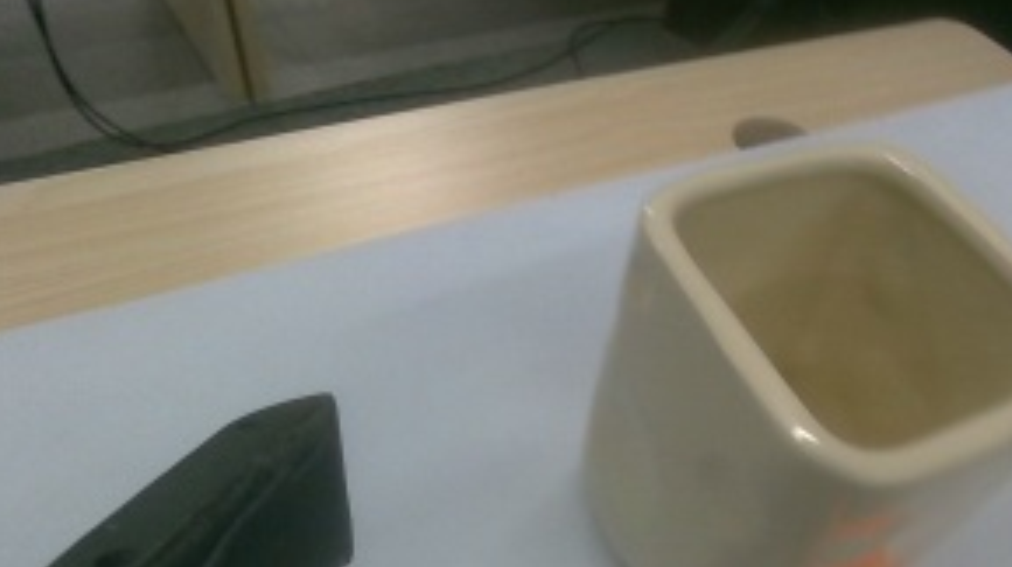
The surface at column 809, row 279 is 7 cm above the work surface.
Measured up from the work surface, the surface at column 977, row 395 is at 8 cm.
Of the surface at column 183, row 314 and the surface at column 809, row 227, the surface at column 183, row 314 is lower.
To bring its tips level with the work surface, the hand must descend 11 cm.
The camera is 20 cm above the work surface.
